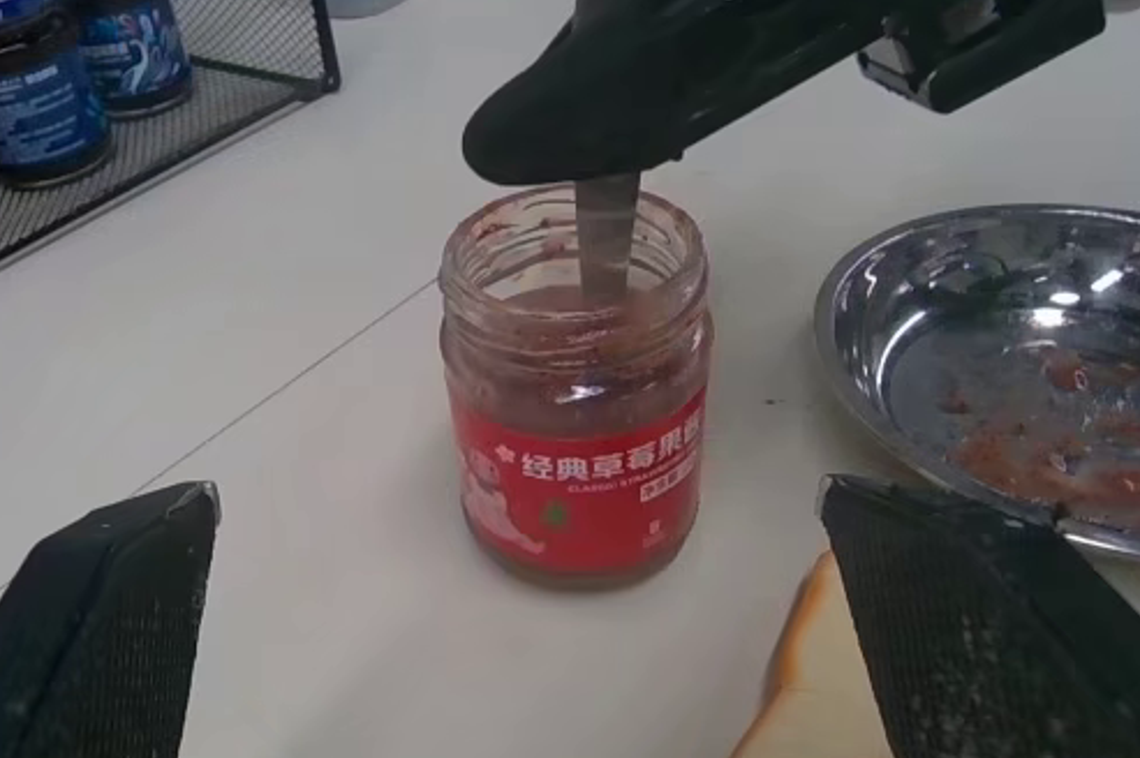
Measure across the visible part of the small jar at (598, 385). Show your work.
True span: about 5.2 cm
Endpoints: (448, 391), (707, 382)
Apparent span = sqrt((707 - 448)^2 + (391 - 382)^2) = 259 px
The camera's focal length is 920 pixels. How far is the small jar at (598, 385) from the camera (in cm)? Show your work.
Distance = focal length * true span / apparent span = 920 * 5.2 / 259 = 18.5 cm
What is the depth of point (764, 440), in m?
0.245
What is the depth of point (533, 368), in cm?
17.1
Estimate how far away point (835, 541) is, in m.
0.103
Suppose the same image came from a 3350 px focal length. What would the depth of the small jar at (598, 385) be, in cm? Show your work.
Distance = focal length * true span / apparent span = 3350 * 5.2 / 259 = 67.3 cm
